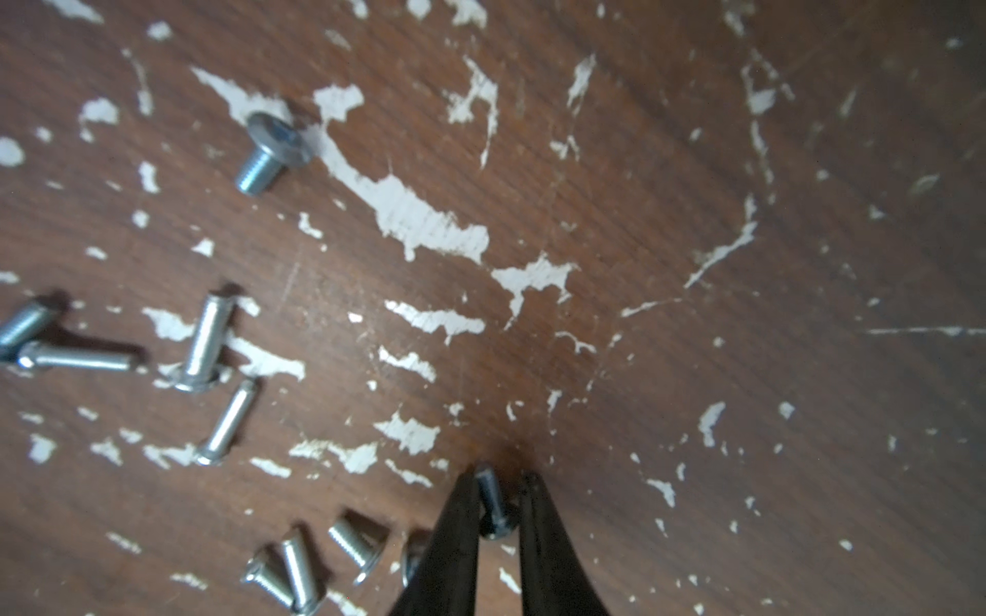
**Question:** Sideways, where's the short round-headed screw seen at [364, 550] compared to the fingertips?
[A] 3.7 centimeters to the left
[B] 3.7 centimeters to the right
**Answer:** [A] 3.7 centimeters to the left

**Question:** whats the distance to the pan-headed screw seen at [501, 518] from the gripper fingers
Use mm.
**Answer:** 5 millimeters

